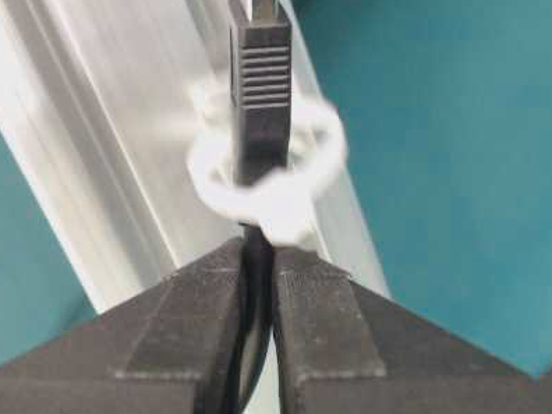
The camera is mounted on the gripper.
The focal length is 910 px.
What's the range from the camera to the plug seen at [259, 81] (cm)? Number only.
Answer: 14.1
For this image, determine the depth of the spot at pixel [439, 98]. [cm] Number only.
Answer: 21.7
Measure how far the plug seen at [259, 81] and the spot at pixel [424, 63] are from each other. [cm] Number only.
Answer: 8.2
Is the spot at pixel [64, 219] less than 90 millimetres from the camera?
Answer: no
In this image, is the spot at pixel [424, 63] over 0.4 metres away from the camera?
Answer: no
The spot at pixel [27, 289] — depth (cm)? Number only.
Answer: 20.7
